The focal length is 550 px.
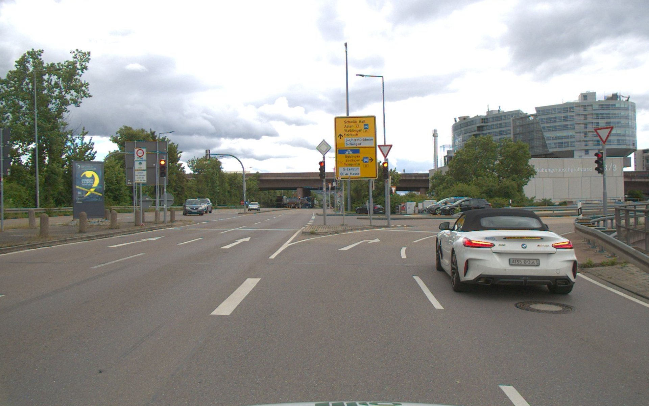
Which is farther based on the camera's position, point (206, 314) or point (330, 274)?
point (330, 274)

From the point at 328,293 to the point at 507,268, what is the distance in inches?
106

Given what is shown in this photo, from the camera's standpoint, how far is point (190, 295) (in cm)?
830

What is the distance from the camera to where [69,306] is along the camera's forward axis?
24.3ft

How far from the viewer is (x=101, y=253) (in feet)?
46.0

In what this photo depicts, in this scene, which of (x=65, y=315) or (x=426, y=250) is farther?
(x=426, y=250)

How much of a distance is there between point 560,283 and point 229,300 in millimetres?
4626

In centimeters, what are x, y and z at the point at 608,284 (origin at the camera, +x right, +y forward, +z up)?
(495, 970, -144)

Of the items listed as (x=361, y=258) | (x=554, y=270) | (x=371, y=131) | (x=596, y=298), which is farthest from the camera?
(x=371, y=131)

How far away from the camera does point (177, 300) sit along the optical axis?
26.1 feet

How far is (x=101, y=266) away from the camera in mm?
11407

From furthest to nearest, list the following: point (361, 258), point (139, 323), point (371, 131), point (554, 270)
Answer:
point (371, 131)
point (361, 258)
point (554, 270)
point (139, 323)

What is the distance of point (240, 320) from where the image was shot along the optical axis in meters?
6.78

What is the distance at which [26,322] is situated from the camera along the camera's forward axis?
21.3 feet

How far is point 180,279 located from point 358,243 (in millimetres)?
8905

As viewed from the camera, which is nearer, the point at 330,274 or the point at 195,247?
the point at 330,274

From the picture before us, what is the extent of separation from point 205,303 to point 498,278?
13.9 feet

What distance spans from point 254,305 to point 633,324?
192 inches

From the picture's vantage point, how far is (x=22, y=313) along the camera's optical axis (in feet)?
23.1

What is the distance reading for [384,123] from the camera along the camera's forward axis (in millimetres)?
45675

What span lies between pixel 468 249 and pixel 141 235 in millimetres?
16057

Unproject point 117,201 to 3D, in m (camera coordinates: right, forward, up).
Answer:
(-25.56, 65.59, -0.25)

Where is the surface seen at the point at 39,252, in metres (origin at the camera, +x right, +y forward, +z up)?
(-7.48, 14.07, -1.29)
